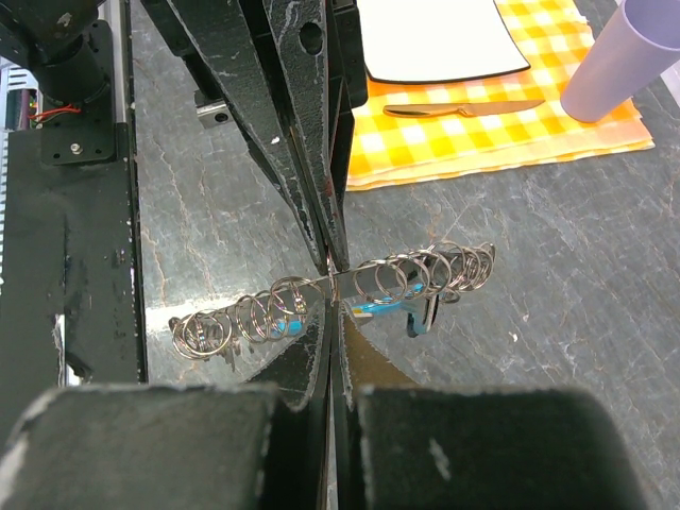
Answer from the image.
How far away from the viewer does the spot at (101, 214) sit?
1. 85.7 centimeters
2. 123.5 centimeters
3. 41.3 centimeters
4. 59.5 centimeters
3. 41.3 centimeters
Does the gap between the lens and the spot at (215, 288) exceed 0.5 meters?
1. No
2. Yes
1. No
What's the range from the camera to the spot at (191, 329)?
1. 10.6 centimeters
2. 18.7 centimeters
2. 18.7 centimeters
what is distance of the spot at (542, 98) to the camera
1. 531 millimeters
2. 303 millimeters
1. 531 millimeters
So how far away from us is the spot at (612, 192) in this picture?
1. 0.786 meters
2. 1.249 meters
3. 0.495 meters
3. 0.495 meters
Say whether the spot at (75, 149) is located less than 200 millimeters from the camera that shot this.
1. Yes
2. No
2. No
